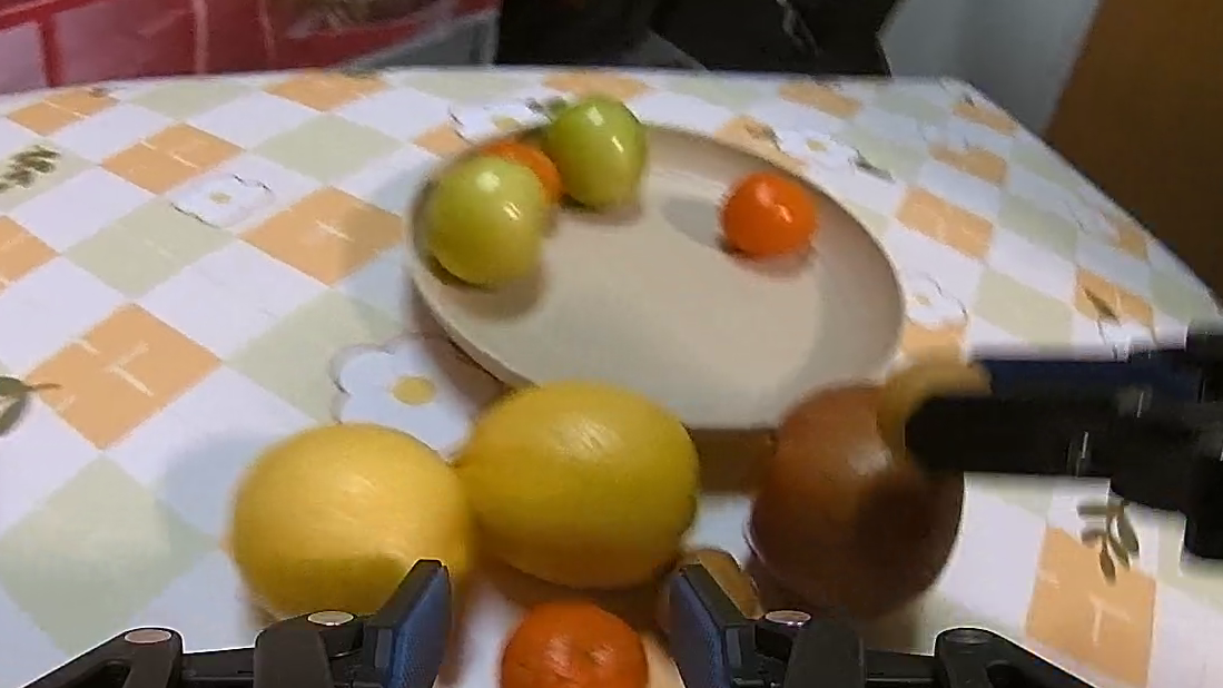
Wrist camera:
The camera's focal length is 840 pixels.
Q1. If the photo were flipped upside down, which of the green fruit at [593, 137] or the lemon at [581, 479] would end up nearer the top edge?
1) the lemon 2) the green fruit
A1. 1) the lemon

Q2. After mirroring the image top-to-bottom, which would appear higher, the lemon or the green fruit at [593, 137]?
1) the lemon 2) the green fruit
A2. 1) the lemon

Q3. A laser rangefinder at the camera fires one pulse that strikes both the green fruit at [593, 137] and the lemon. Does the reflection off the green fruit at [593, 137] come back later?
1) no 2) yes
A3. 2) yes

